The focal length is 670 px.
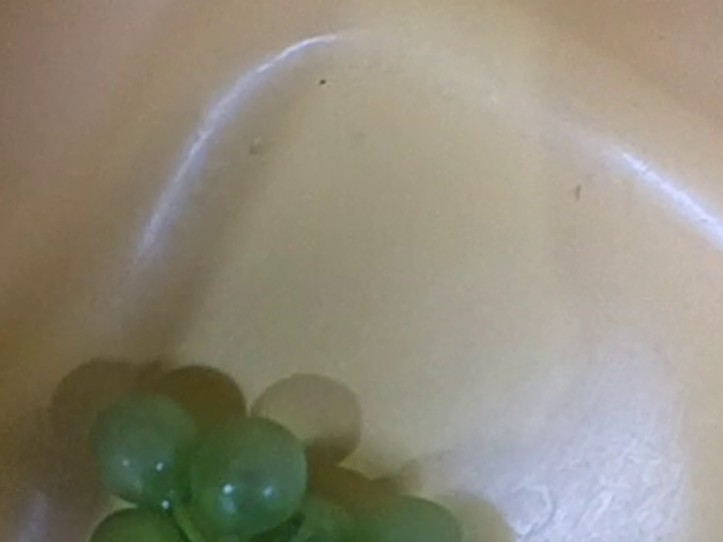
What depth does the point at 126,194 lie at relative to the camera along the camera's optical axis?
104 millimetres

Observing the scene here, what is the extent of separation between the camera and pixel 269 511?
9.6cm

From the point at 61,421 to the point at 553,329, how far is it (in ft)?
0.290

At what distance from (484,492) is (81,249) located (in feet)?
0.266

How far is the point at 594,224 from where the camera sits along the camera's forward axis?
0.114 m

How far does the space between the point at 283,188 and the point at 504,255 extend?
0.039 m

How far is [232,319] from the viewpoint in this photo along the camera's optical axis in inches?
4.45

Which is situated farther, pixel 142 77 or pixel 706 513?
pixel 706 513

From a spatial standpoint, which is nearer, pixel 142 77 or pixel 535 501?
pixel 142 77

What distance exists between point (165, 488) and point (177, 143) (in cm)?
5.6

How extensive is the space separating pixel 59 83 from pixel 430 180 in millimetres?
62

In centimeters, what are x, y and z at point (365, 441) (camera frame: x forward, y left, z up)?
(11.4, -0.1, -2.9)

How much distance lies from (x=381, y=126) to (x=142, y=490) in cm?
7.2

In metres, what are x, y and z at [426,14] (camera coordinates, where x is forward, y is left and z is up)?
(0.107, -0.011, 0.043)

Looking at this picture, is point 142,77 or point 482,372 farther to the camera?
point 482,372

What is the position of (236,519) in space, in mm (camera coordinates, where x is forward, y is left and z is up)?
(96, 19, -38)

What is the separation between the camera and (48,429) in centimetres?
10.8

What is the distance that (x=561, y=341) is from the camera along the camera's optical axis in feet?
0.376

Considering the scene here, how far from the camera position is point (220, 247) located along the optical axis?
112mm

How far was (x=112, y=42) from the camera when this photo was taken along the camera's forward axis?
8.2cm

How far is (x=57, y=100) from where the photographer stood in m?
0.080
